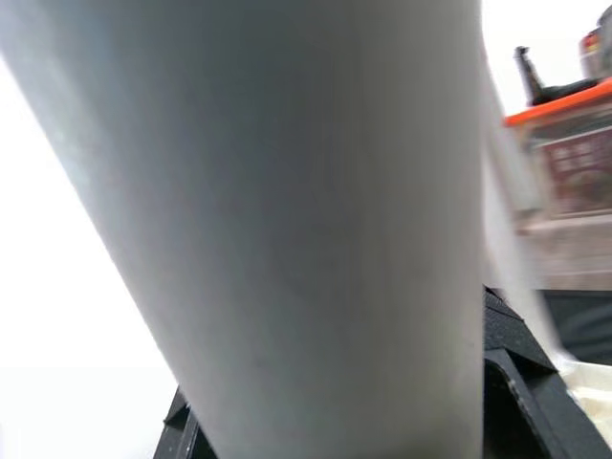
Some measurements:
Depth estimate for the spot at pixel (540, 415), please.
approx. 61 mm
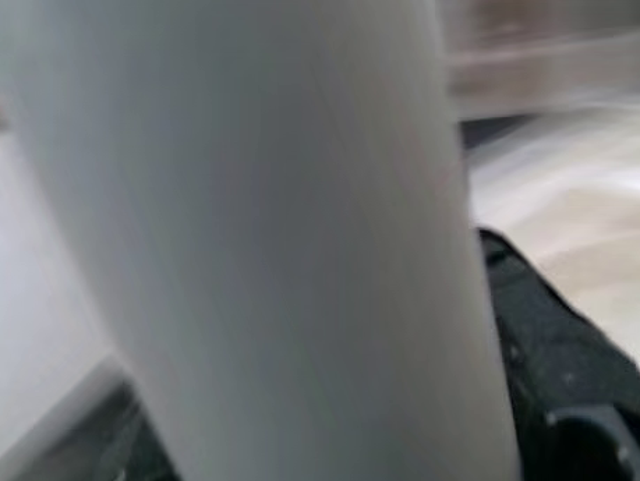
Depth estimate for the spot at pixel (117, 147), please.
approx. 51 mm
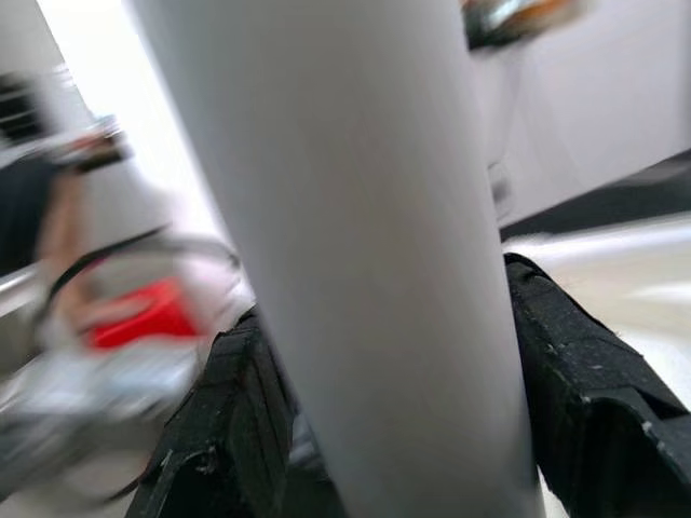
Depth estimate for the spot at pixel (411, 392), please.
approx. 57 mm
